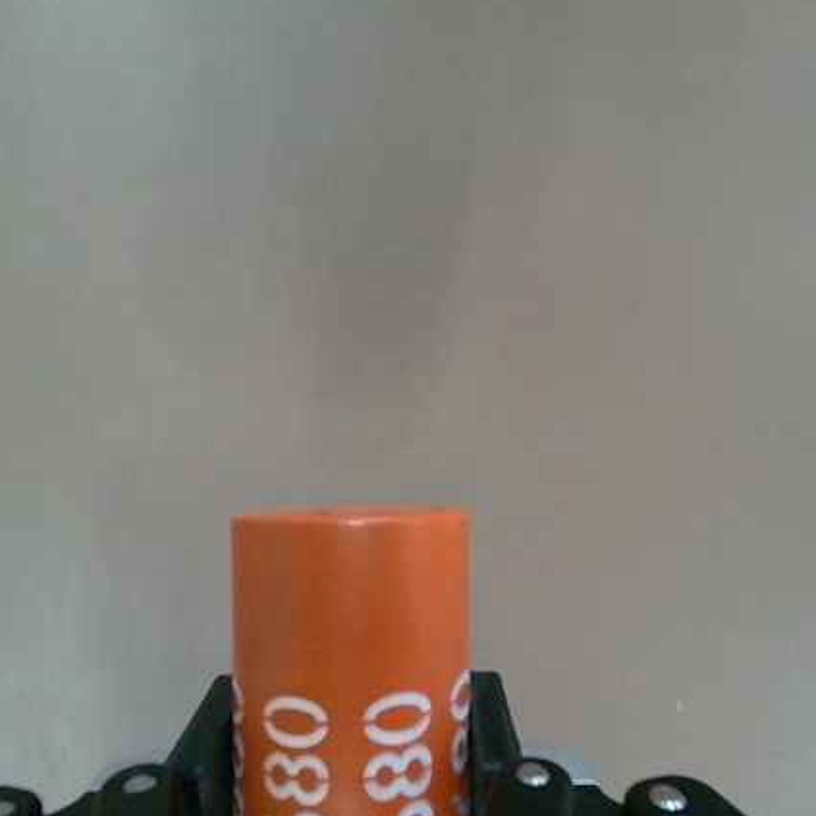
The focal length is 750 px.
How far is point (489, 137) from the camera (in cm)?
28.7
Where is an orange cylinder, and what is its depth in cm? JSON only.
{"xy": [350, 597], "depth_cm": 11.9}
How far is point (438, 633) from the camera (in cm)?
12.6
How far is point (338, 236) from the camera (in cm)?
27.8
